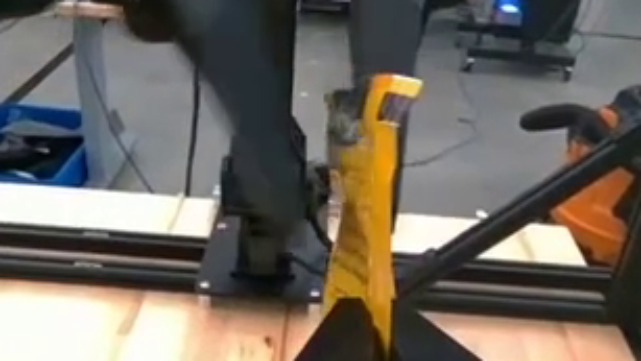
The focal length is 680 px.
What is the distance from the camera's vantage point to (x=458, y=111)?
3576 mm

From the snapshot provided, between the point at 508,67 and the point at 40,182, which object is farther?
the point at 508,67

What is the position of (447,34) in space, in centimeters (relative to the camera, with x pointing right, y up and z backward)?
(87.1, 99.4, -469.0)

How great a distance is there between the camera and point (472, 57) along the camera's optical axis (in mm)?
4359

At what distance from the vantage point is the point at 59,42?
378.4cm

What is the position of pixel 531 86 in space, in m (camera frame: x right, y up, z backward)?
(1.234, 0.546, -3.999)

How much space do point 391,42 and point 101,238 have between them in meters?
0.653

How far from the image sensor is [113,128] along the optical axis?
7.953ft

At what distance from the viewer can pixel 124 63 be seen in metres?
3.710

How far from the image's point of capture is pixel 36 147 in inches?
95.06

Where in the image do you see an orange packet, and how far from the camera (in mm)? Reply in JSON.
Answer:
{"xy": [364, 232], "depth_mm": 104}

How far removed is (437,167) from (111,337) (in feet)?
8.103

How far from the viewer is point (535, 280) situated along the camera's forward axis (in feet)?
2.344

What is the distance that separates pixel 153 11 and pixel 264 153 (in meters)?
0.057

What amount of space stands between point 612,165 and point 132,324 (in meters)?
0.459

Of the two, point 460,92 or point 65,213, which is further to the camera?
point 460,92

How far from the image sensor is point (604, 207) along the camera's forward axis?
1967 millimetres

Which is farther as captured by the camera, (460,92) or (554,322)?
(460,92)
